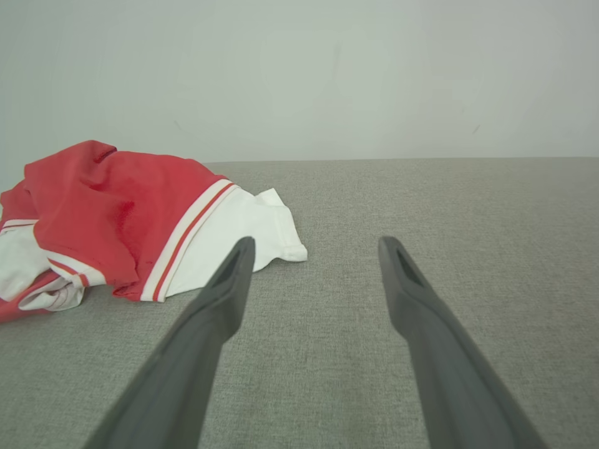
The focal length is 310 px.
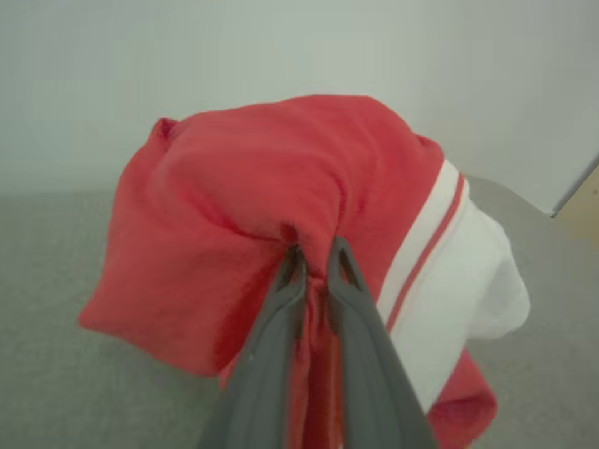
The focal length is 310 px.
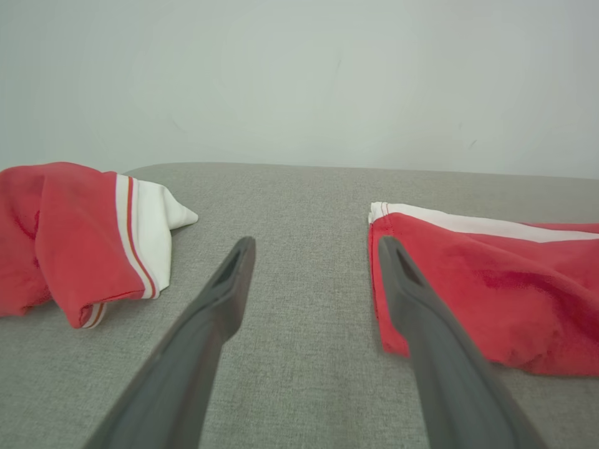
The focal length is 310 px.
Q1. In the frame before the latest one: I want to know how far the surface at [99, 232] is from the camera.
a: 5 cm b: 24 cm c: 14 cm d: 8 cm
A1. b: 24 cm

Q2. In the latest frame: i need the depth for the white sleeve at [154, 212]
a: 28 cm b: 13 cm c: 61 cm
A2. a: 28 cm

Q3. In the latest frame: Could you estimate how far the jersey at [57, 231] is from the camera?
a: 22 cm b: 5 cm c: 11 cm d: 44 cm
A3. a: 22 cm

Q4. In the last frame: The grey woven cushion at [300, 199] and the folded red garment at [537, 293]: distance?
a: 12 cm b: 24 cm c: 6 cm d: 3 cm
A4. b: 24 cm

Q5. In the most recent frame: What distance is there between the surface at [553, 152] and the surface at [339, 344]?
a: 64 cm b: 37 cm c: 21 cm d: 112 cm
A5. a: 64 cm

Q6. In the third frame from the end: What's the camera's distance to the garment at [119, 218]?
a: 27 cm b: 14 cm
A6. a: 27 cm

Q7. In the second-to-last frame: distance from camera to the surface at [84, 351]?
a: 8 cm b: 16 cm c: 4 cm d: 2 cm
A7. b: 16 cm

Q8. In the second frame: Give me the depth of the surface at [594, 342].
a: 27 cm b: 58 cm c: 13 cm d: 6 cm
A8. a: 27 cm

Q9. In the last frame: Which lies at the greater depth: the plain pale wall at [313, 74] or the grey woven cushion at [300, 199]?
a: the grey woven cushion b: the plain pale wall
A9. b: the plain pale wall

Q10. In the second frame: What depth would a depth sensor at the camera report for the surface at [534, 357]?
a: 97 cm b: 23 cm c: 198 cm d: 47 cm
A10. b: 23 cm

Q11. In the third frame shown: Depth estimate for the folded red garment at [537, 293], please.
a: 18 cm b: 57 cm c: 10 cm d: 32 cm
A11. a: 18 cm

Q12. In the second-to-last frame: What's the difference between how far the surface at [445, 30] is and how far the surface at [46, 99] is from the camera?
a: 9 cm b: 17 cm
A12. a: 9 cm

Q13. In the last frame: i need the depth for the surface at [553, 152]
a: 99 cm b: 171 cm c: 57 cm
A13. c: 57 cm

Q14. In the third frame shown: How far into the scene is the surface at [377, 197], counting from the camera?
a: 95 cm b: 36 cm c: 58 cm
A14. b: 36 cm

